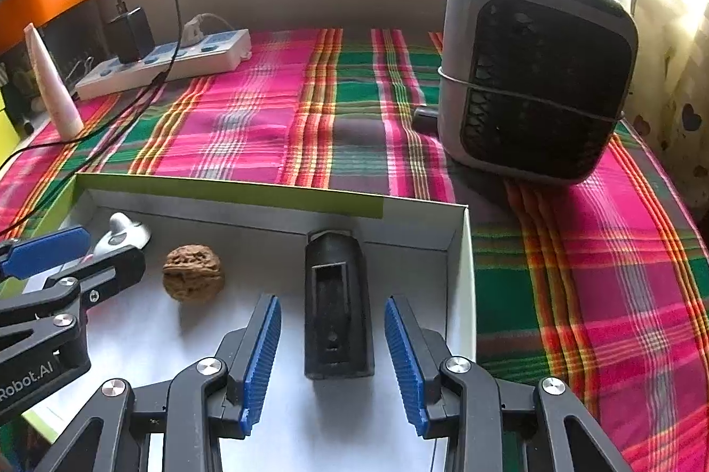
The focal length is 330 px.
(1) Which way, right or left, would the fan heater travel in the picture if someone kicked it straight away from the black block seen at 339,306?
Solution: right
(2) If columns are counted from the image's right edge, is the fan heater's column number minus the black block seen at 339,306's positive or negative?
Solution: negative
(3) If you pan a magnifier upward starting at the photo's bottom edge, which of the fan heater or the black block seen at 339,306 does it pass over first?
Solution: the black block
